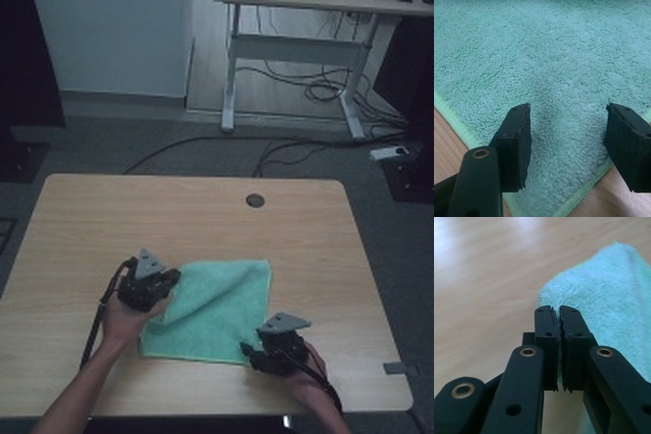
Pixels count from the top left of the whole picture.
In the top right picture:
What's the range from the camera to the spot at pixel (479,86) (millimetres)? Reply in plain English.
The range from the camera to the spot at pixel (479,86) is 118 millimetres.

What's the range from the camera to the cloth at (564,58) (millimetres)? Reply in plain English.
The range from the camera to the cloth at (564,58) is 127 millimetres.

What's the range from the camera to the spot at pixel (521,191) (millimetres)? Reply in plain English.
The range from the camera to the spot at pixel (521,191) is 89 millimetres.

